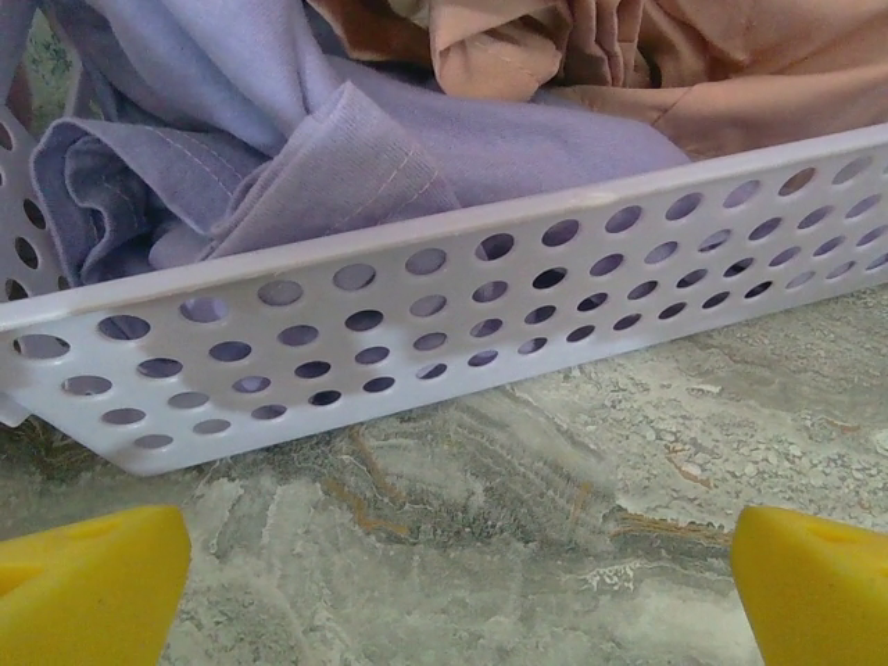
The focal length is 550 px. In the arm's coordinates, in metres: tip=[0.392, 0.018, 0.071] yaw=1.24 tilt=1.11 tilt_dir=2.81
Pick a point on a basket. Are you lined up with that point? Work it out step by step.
Basket: at (257, 350)
Spot straight below the gripper: (459, 607)
Gap right in the picture ≈ -0.043 m
Gap up in the picture ≈ 0.038 m
Picture right, in the arm's axes = (cos(yaw), sin(yaw)) = (cos(1.24), sin(1.24)) = (0.325, 0.946)
Picture up, in the arm's axes = (-sin(yaw), cos(yaw)) = (-0.946, 0.325)
Move = gap right · picture right + gap up · picture up = -0.043 · (0.325, 0.946) + 0.038 · (-0.946, 0.325) = (-0.050, -0.028) m
Target = tip + move = (0.392, 0.018) + (-0.050, -0.028) = (0.342, -0.010) m
Distance to move = √((-0.050)² + (-0.028)²) = 0.057 m
Lined up (within 0.02 m)? 0.057 ≥ 0.02, so no
